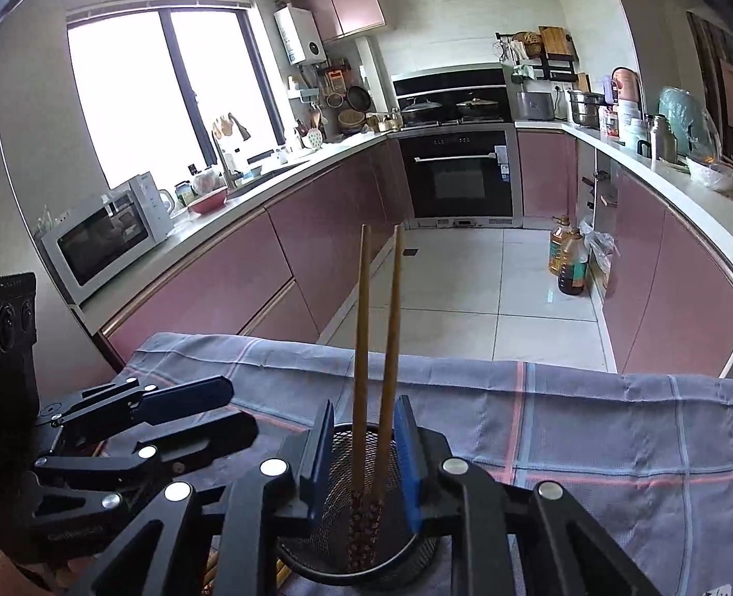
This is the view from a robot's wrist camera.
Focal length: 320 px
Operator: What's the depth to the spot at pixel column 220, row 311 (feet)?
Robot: Close to 3.0 ft.
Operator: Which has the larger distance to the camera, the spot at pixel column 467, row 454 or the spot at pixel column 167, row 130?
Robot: Looks like the spot at pixel column 167, row 130.
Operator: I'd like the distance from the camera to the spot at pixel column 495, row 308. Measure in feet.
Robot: Roughly 4.9 ft.
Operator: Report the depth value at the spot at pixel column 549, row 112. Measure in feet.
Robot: Around 5.4 ft.
